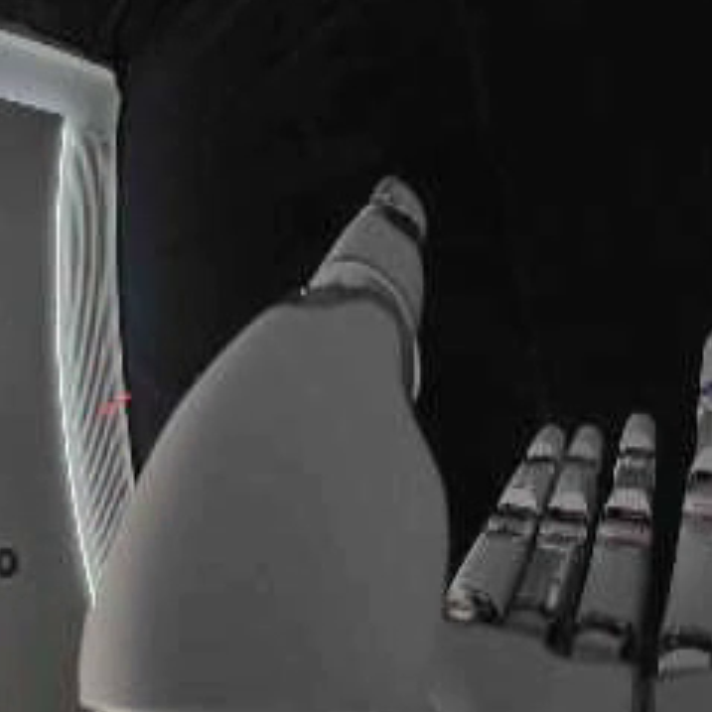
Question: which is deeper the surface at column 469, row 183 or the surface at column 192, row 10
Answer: That's the surface at column 192, row 10.

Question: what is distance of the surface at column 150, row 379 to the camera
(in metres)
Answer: It's about 1.26 m away.

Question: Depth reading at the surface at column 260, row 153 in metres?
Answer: 0.96 m, roughly.

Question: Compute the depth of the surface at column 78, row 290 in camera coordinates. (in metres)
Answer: 1.40 m, roughly.

